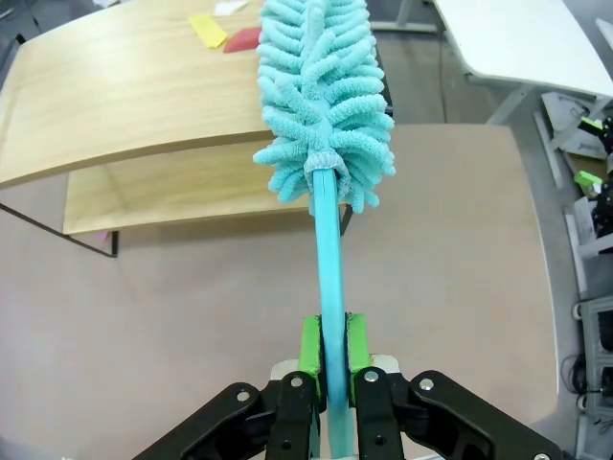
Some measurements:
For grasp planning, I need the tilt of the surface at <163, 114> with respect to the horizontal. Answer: 0 degrees.
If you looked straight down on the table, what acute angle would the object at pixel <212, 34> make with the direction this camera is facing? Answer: 33 degrees.
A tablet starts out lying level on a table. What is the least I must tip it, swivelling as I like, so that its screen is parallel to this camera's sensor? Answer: 14 degrees.
